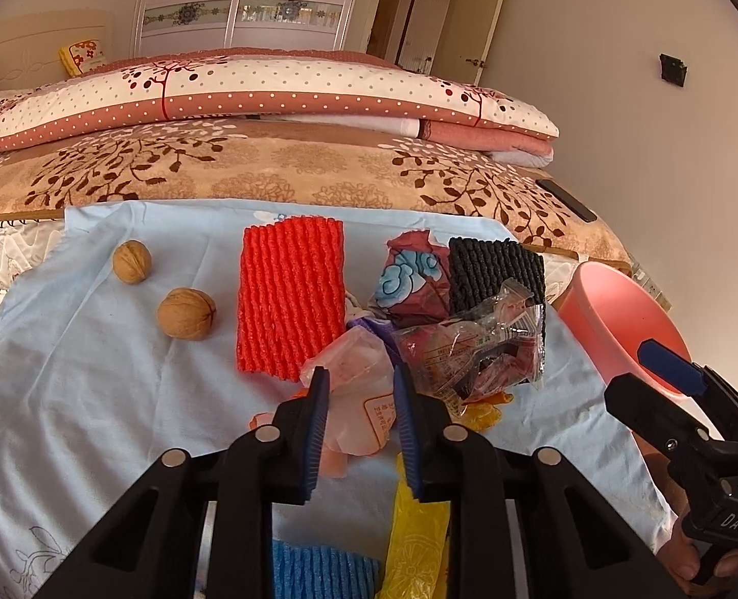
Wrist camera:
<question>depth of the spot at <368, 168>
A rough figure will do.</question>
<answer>Roughly 42 cm.</answer>
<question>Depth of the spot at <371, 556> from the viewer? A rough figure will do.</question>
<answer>Roughly 11 cm.</answer>
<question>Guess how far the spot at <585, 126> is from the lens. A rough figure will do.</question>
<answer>Roughly 121 cm.</answer>
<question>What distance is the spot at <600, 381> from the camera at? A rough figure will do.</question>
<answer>Roughly 22 cm.</answer>
